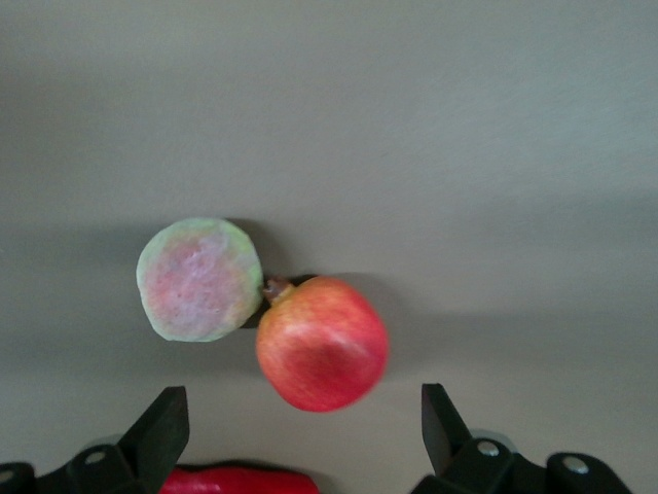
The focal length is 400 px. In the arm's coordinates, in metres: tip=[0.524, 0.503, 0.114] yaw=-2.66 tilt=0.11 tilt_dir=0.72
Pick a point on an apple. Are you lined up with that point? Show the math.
Apple: pixel (322, 345)
Going straight down, the gripper lands at: (321, 342)
Error right in the picture ≈ 0.000 m
Error up in the picture ≈ -0.001 m
Picture right, in the arm's axes = (cos(yaw), sin(yaw)) = (cos(-2.66), sin(-2.66)) = (-0.886, -0.463)
Picture up, in the arm's axes = (-sin(yaw), cos(yaw)) = (0.463, -0.886)
Move = error right × picture right + error up × picture up = 0.000 × (-0.886, -0.463) + (-0.001) × (0.463, -0.886) = (0.000, 0.001) m
Target = tip + move = (0.524, 0.503) + (0.000, 0.001) = (0.524, 0.504) m
Distance to move = √(0.000² + 0.001²) = 0.001 m
Lined up (within 0.02 m)? 0.001 < 0.02, so yes
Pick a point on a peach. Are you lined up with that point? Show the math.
Peach: pixel (198, 278)
Going straight down, the gripper lands at: (321, 342)
Error right in the picture ≈ -0.067 m
Error up in the picture ≈ 0.036 m
Picture right, in the arm's axes = (cos(yaw), sin(yaw)) = (cos(-2.66), sin(-2.66)) = (-0.886, -0.463)
Picture up, in the arm's axes = (-sin(yaw), cos(yaw)) = (0.463, -0.886)
Move = error right × picture right + error up × picture up = -0.067 × (-0.886, -0.463) + 0.036 × (0.463, -0.886) = (0.076, -0.001) m
Target = tip + move = (0.524, 0.503) + (0.076, -0.001) = (0.600, 0.502) m
Distance to move = √(0.076² + (-0.001)²) = 0.076 m
Lined up (within 0.02 m)? 0.076 ≥ 0.02, so no
